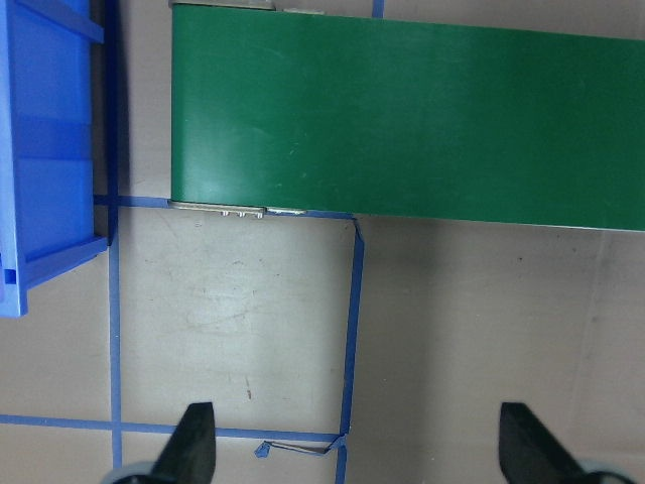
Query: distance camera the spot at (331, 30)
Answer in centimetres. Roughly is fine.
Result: Roughly 36 centimetres.
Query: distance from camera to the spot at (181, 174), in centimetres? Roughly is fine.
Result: About 38 centimetres from the camera.
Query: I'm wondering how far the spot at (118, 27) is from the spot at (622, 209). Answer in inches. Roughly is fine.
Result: roughly 18 inches
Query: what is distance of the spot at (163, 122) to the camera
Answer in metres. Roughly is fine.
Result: Around 0.44 metres.
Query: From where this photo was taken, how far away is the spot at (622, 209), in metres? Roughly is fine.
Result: Looks like 0.39 metres.
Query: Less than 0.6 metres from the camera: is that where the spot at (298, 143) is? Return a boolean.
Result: True
